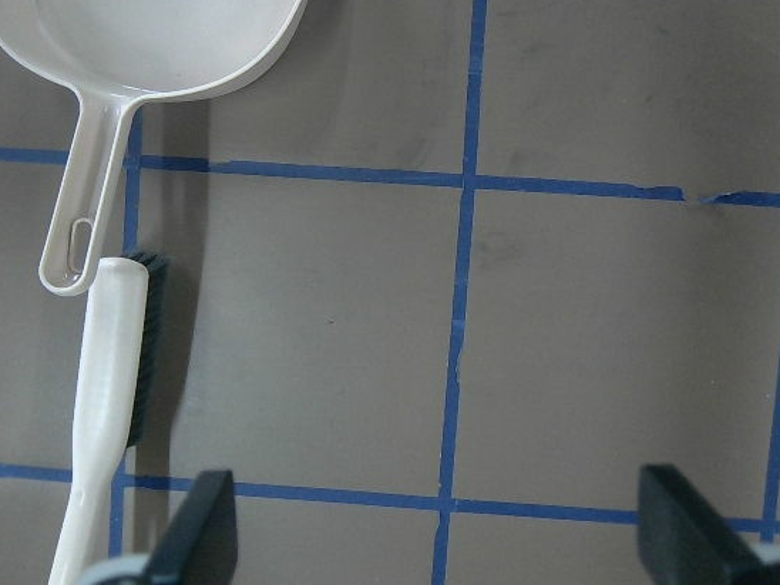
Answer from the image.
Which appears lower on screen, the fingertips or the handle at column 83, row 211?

the fingertips

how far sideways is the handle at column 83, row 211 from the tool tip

left by 8.0 inches

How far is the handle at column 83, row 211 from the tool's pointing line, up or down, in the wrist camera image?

up by 2.1 inches

